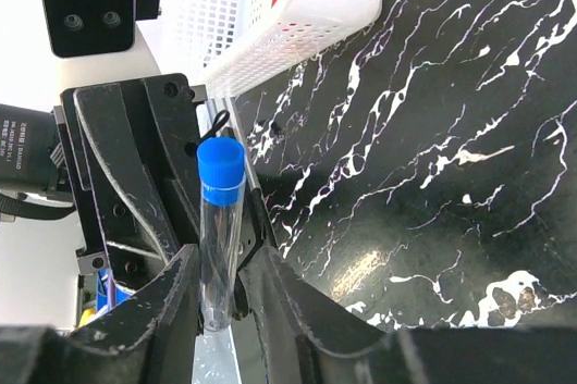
[INFO] length (the blue cap at (221, 153)): 19 millimetres
[INFO] object width the blue cap at (221, 153): 12 millimetres
[INFO] the blue cap at (221, 153) depth (from camera): 112 millimetres
